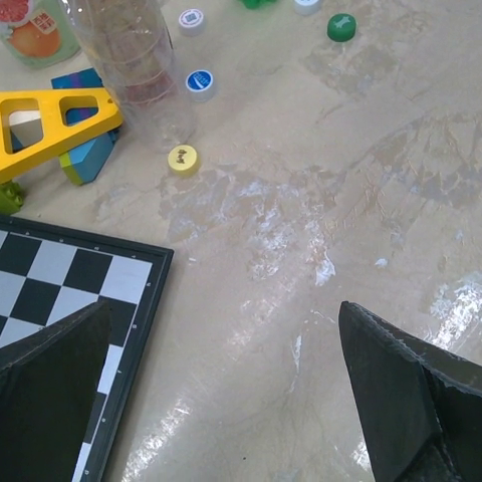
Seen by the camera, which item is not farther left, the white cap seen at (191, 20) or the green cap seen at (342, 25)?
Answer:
the green cap
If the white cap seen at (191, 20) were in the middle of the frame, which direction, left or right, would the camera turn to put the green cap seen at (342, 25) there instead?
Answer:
right
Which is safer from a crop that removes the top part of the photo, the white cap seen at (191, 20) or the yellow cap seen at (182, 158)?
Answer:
the yellow cap
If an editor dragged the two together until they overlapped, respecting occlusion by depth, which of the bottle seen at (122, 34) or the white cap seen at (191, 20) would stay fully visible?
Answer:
the bottle
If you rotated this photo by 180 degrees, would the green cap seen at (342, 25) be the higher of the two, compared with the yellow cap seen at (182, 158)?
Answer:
no
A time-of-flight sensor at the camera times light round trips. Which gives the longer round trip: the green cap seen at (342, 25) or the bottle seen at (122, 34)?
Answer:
the green cap
